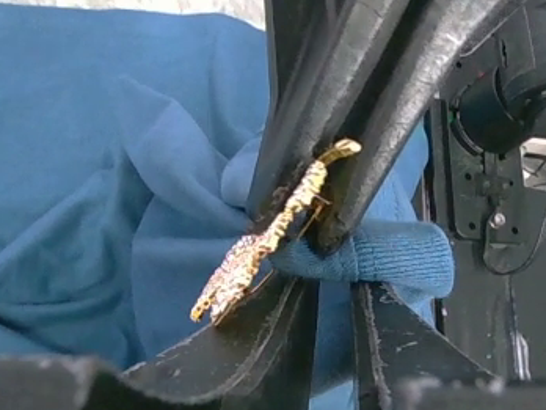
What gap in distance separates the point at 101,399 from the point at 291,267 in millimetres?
78

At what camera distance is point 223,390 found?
67mm

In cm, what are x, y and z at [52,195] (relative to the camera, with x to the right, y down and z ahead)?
(-12.9, -0.6, 38.4)

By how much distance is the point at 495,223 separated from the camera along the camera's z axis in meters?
0.459

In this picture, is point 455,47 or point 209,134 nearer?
point 455,47

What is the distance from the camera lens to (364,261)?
0.119 meters

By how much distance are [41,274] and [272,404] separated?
300 millimetres

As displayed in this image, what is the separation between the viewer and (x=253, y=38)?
457 mm

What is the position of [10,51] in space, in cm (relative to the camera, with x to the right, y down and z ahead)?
(-16.3, -9.7, 40.7)

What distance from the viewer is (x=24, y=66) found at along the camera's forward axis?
40.6cm

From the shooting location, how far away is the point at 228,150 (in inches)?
16.34

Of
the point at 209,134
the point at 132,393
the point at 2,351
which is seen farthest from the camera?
the point at 209,134

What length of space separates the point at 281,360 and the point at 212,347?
0.038 feet

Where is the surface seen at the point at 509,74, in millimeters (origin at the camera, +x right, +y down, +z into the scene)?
(154, -85, 382)

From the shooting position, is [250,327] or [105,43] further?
[105,43]

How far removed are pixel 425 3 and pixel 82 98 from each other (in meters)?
0.344

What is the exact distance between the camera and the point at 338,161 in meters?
0.106

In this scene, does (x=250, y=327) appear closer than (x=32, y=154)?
Yes

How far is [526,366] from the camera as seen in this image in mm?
439

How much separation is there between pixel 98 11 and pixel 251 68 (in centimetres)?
10.9

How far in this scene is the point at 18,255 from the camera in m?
0.353

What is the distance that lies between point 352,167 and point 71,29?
0.366 meters

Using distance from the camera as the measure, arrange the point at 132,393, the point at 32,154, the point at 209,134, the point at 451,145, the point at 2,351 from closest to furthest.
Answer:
the point at 132,393 < the point at 2,351 < the point at 32,154 < the point at 209,134 < the point at 451,145
